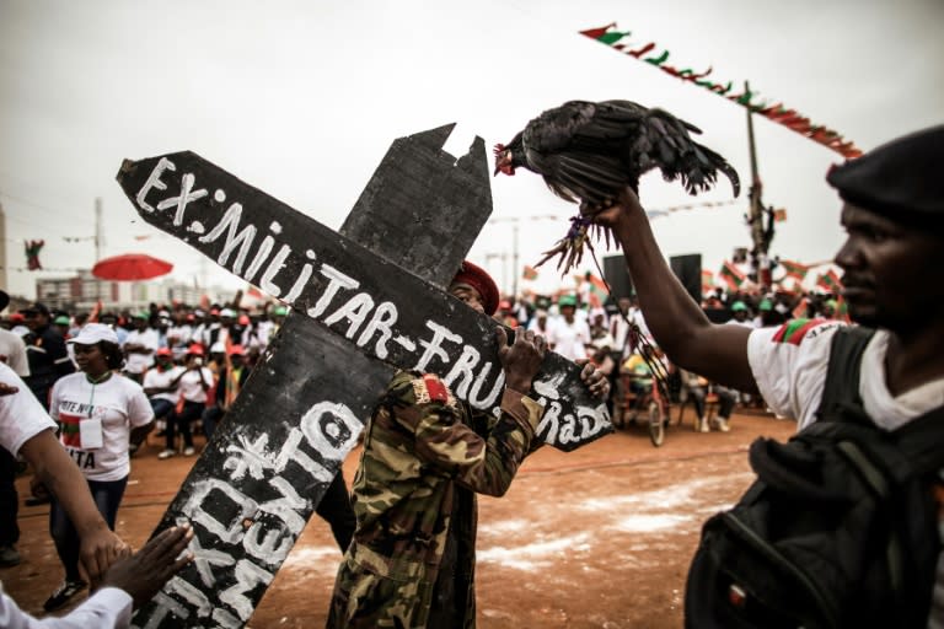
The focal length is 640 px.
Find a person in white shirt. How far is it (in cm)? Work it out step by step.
Position in the image: (95, 439)
Opposite edges: (60, 606), (110, 328)
Size in the image = √((110 − 60)² + (606 − 328)²) = 282 px
True size ≈ 160.0 cm
Depth = focal length × true size ÷ size in the image = 640 × 160.0 ÷ 282 = 363.1 cm
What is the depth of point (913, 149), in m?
1.150
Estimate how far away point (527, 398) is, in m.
1.704
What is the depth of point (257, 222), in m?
1.628
